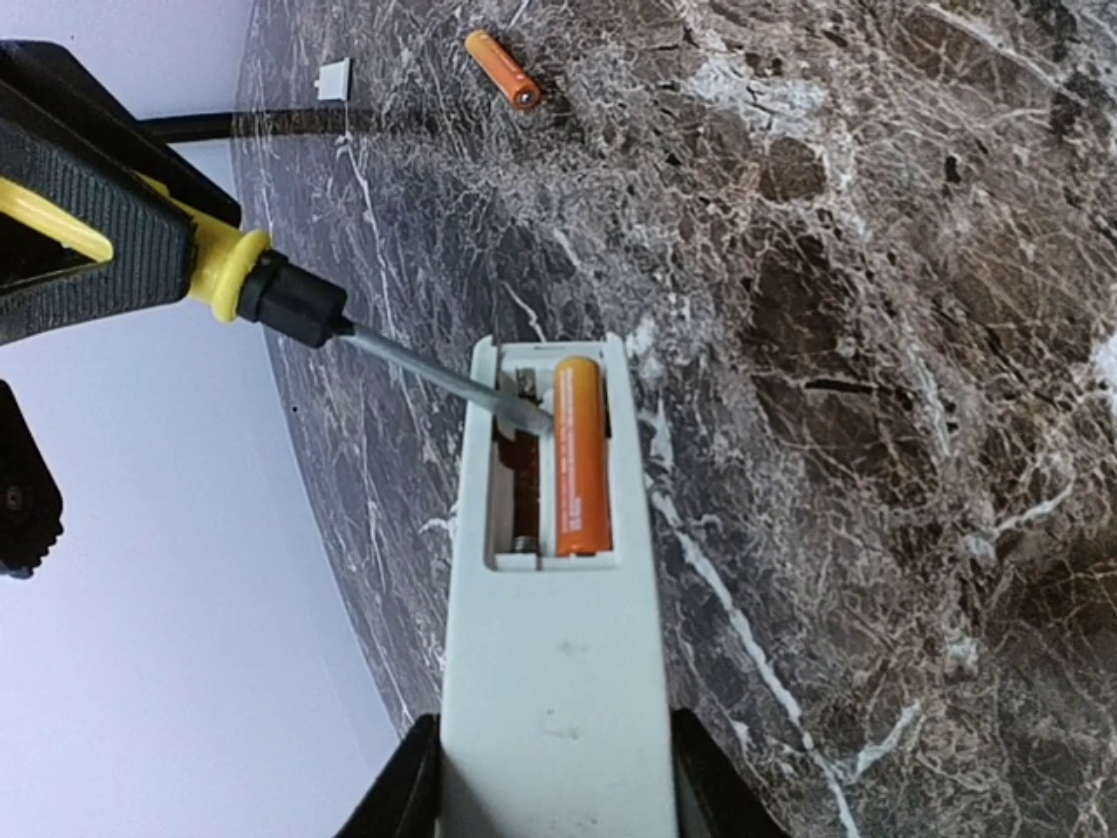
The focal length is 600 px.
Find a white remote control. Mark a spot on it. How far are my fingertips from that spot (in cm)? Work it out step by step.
Where the fingertips would meet: at (558, 738), depth ~ 9.2 cm
White remote control: at (555, 699), depth ~ 8.3 cm
Forward = object depth - fingertip depth = 8.3 - 9.2 = -0.9 cm
Right of the fingertips ~ -0.1 cm
Down from the fingertips ~ -1.2 cm
Straight-line distance = sqrt(forward**2 + right**2 + down**2) = sqrt((-0.9)**2 + (-0.1)**2 + (-1.2)**2) = 1.5 cm
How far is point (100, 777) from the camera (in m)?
0.406
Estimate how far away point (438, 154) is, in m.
0.238
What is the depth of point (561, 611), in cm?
9.3
